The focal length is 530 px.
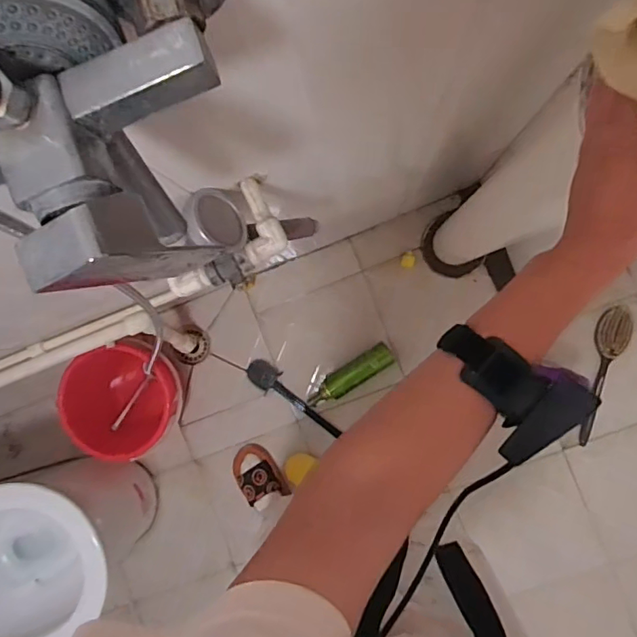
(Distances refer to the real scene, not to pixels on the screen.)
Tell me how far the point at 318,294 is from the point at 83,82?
1.137 m

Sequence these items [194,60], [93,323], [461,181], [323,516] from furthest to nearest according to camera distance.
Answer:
1. [461,181]
2. [93,323]
3. [323,516]
4. [194,60]

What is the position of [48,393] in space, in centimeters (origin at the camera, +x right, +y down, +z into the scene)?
(-76.0, 21.1, 148.3)

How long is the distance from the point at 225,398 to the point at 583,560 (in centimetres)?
100.5

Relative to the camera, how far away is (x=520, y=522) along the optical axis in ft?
4.494

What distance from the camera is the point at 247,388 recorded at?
1.388 m

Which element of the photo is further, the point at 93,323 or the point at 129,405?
the point at 129,405

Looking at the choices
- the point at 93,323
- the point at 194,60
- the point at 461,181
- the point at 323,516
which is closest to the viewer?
the point at 194,60

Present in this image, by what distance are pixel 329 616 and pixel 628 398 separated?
50.95 inches

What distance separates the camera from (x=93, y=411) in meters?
1.242

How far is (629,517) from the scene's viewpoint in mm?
1331

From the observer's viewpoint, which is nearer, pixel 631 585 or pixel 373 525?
pixel 373 525

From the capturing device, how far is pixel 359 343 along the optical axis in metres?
1.397

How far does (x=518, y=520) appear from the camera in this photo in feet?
4.500

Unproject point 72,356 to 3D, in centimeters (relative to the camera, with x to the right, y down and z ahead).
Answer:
(-53.1, 8.1, 114.0)

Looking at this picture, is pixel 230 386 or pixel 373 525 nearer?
pixel 373 525

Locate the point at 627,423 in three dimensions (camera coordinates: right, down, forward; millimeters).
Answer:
(776, 264, 1323)

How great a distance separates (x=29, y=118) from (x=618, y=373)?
139.3 centimetres

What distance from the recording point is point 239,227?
0.624m

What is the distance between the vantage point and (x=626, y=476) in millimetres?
1334

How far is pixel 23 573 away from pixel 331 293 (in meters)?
0.950

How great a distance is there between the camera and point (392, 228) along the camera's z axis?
1.349 m

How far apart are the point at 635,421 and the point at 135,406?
1.257 meters
